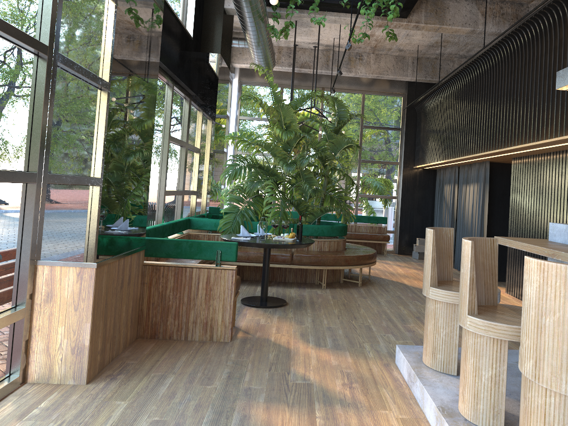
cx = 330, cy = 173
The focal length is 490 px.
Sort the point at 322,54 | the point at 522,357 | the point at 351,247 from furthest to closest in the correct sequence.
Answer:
the point at 322,54 > the point at 351,247 > the point at 522,357

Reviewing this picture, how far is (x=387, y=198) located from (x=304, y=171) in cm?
441

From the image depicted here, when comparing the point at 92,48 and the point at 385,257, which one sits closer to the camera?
the point at 92,48

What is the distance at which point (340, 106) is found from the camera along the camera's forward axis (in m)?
8.12

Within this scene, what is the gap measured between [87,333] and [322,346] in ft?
6.26

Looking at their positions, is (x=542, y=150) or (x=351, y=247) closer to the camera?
(x=542, y=150)

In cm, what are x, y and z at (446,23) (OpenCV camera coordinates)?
(176, -230, 753)

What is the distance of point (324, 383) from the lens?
344cm

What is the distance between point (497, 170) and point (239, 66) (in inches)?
232

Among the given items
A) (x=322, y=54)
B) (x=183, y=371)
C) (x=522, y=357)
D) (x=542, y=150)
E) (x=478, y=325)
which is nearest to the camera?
(x=522, y=357)

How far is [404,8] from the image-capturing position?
7.10m

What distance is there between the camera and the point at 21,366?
3094 mm

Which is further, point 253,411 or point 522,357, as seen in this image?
point 253,411

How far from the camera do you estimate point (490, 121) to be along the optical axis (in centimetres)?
708

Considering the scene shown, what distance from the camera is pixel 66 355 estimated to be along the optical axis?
316 cm

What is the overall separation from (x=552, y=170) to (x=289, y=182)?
3821mm

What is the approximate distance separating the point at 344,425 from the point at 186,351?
5.39ft

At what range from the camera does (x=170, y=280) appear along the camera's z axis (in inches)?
166

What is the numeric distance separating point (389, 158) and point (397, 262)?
275 centimetres

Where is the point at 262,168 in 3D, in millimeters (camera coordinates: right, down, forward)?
(-1093, -75, 7873)

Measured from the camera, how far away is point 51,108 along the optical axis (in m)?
3.21

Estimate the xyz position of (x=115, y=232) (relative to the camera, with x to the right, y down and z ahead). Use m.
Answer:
(-1.53, 0.42, 3.50)

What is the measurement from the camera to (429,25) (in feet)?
24.7
